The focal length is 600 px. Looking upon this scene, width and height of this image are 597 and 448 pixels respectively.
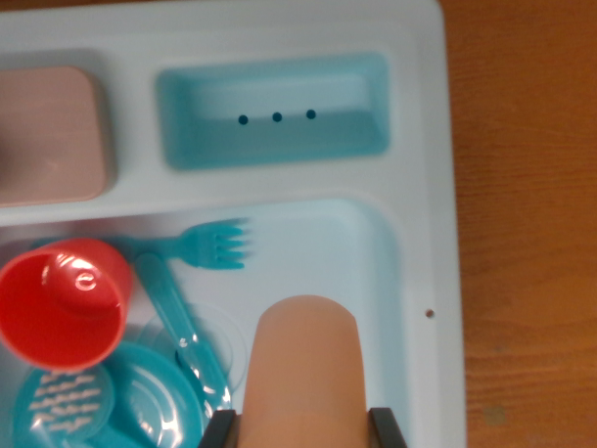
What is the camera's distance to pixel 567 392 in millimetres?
368

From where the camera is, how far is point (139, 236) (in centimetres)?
30.2

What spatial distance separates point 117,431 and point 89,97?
0.567ft

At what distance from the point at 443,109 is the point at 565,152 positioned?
0.448ft

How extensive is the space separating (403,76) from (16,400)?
0.811 feet

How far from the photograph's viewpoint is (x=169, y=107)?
0.25 metres

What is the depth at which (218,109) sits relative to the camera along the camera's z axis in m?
0.28

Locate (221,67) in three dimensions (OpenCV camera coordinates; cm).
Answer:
(-3.1, -6.3, 24.1)

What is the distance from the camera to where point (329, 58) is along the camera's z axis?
0.795 feet

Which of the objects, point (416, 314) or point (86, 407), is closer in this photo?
point (416, 314)

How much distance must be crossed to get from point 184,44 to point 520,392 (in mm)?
282

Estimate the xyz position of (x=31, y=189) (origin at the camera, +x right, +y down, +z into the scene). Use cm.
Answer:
(-9.8, -1.3, 22.3)

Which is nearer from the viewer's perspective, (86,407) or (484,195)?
(86,407)

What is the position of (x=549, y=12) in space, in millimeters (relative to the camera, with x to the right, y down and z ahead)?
(136, -115, 326)

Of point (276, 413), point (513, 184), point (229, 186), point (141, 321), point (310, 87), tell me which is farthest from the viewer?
point (513, 184)

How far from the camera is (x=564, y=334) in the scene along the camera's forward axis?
0.36m

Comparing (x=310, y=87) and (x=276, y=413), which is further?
(x=310, y=87)

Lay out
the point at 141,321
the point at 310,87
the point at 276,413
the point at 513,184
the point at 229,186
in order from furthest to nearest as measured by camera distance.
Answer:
1. the point at 513,184
2. the point at 141,321
3. the point at 310,87
4. the point at 229,186
5. the point at 276,413

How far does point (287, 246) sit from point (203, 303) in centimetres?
5.3

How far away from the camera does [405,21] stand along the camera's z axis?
9.27 inches

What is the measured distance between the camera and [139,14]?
22.8cm

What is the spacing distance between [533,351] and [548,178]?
0.10 meters

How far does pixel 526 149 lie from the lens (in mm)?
339
